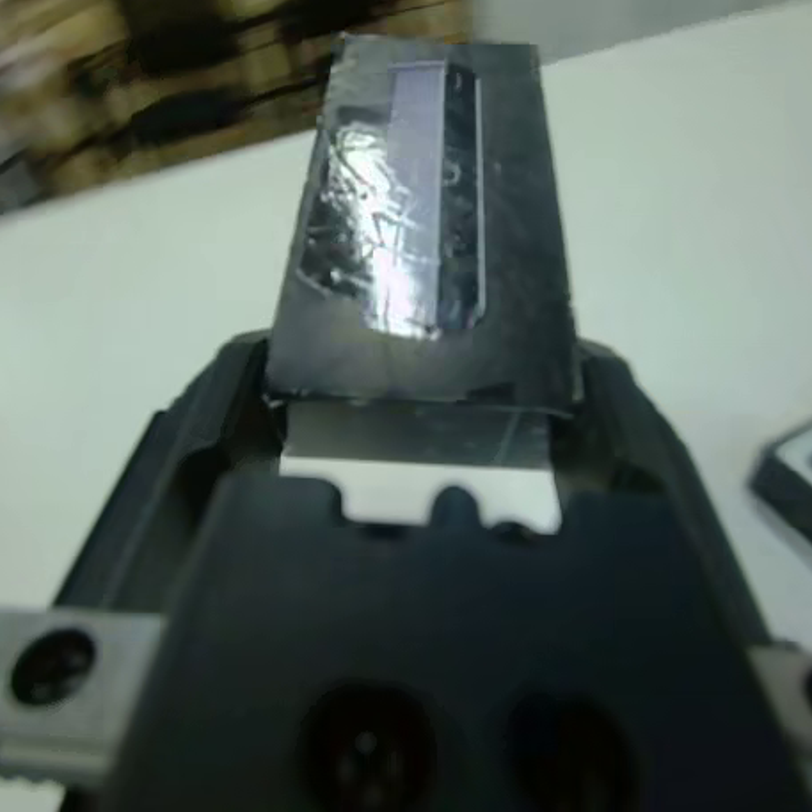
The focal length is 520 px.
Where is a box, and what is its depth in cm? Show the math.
Pixel: (427, 286)
Edge pixels: (293, 243), (563, 258)
Size in the image = √((563 − 293)² + (258 − 243)²) = 270 px
Real size ≈ 5.2 cm
Distance = focal length × real size ÷ size in the image = 520 × 5.2 ÷ 270 = 10.0 cm
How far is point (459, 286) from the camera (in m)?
0.096
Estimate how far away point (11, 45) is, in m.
2.244
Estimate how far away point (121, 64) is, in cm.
215.2
